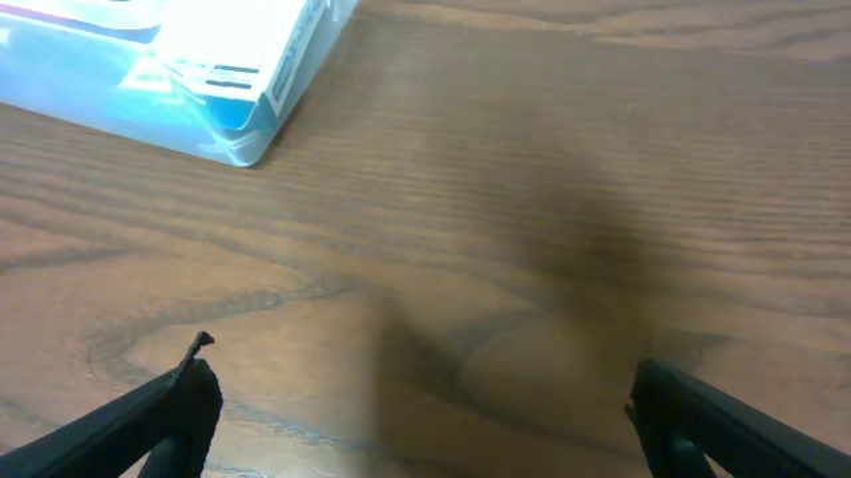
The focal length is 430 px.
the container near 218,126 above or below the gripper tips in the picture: above
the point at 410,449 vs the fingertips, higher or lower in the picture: lower
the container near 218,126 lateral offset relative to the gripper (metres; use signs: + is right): -0.096
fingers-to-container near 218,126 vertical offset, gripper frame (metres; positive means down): -0.035
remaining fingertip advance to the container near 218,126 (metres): 0.132
